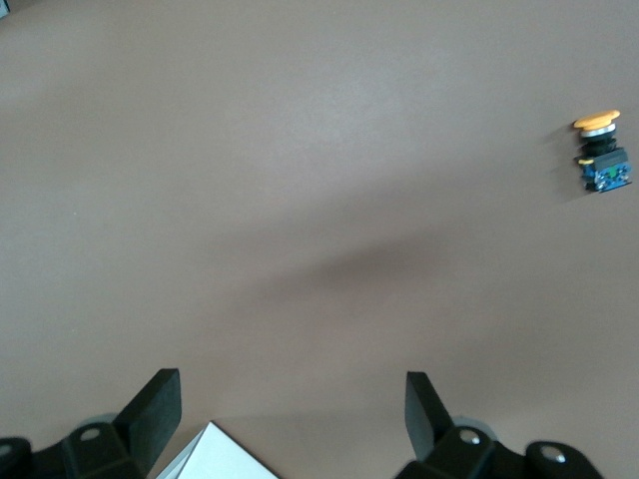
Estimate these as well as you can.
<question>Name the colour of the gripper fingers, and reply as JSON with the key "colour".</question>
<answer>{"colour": "black"}</answer>
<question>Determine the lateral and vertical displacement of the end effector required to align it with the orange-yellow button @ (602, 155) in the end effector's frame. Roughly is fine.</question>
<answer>Right by 307mm, then up by 121mm</answer>
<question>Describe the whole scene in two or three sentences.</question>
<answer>Two black gripper fingers reach in from the bottom corners over a plain, greyish-beige surface. A small part with a yellow-orange cap, a black middle and a blue base lies near the right edge. The corner of a white object pokes up between the fingers at the bottom, and a sliver of something pale shows in the top left corner.</answer>
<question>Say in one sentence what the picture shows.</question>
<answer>The picture shows a mostly bare greyish surface seen past two black gripper fingers, with a small yellow-capped part on the right and a white corner at the bottom.</answer>
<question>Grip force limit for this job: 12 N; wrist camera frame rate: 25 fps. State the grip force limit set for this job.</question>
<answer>The grip force limit for this job is 12 N.</answer>
